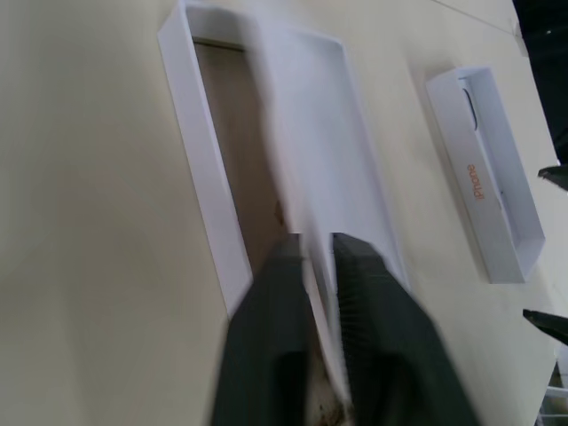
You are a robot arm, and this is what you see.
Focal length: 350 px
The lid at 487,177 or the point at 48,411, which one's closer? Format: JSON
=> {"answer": "point at 48,411"}
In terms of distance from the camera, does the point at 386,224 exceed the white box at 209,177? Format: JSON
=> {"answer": true}
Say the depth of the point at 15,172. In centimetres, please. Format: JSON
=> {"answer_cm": 9.0}
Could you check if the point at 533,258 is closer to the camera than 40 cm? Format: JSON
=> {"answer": true}
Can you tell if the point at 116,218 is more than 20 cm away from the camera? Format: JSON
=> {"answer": false}
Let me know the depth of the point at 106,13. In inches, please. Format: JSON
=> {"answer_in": 4.5}
